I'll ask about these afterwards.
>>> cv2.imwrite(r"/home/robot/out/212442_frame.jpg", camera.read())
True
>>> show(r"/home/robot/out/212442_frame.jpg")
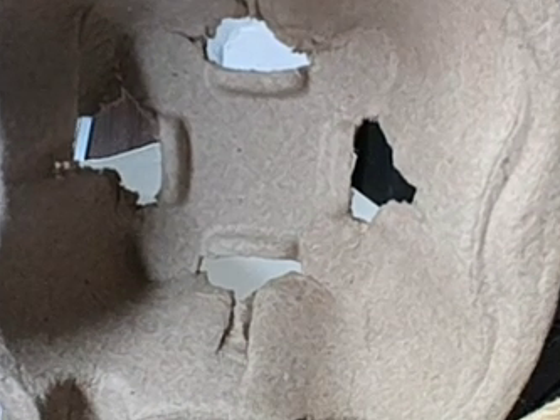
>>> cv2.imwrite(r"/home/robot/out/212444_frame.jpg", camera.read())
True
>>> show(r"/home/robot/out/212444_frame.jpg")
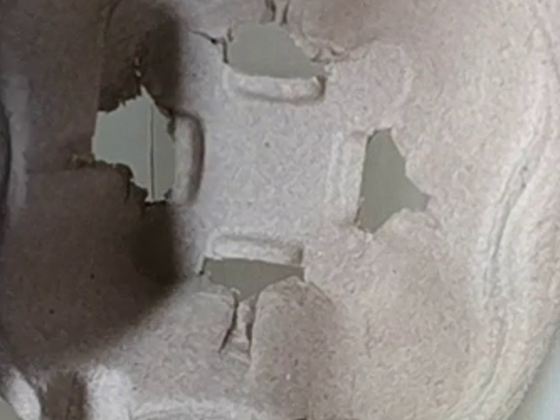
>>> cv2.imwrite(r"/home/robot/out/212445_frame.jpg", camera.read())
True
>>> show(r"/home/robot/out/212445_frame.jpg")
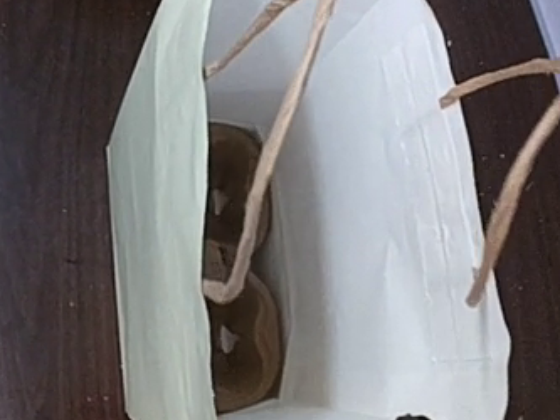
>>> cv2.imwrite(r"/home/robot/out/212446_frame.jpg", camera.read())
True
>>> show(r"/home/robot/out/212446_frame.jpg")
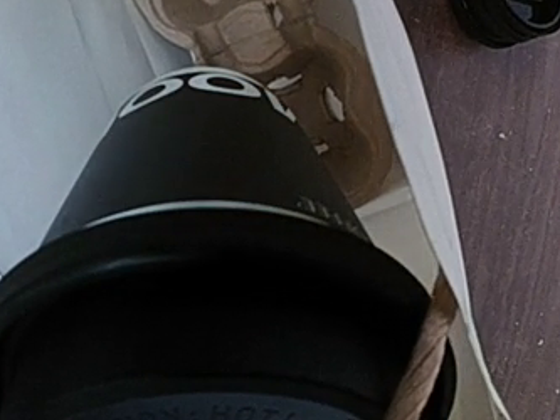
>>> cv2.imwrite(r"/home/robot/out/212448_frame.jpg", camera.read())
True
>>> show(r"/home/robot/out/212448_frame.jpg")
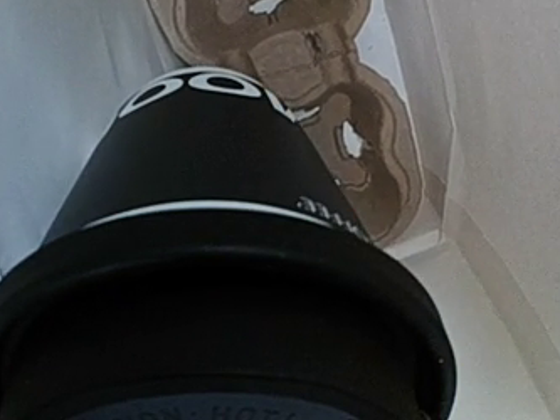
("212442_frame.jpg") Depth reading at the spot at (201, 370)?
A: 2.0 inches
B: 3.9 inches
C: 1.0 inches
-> B
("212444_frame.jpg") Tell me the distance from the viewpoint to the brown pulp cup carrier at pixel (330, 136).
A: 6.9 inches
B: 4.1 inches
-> B
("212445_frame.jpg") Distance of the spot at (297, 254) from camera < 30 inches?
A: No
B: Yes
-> B
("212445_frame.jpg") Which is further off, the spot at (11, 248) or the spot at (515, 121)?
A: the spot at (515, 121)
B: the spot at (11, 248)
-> A
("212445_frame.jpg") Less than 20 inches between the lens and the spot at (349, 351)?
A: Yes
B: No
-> A
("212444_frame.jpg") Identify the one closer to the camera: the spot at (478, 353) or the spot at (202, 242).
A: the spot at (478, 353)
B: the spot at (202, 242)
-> A
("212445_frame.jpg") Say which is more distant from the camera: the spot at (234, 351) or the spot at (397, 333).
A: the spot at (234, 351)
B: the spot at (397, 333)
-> A
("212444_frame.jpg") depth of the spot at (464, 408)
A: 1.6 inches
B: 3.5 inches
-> B
